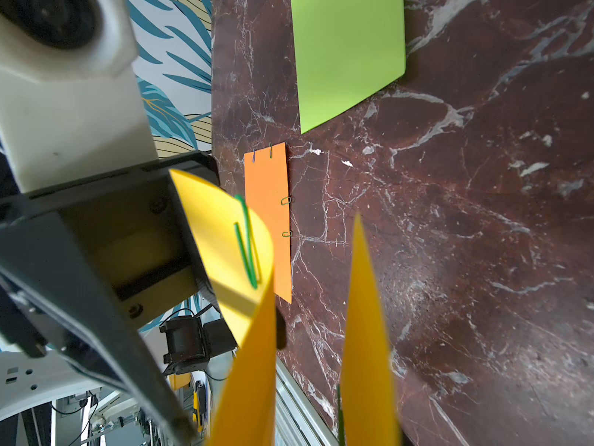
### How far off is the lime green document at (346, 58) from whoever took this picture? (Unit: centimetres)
about 23.4 cm

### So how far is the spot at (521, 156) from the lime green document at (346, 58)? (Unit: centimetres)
about 16.8 cm

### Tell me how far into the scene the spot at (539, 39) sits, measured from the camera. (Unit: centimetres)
about 12.6 cm

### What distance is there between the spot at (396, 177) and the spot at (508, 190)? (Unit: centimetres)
about 7.6 cm

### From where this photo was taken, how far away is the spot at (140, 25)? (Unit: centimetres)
about 56.0 cm

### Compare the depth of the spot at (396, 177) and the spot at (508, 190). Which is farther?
the spot at (396, 177)

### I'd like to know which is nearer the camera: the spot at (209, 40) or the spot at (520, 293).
the spot at (520, 293)

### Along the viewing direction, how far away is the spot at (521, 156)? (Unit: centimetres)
about 13.6 cm

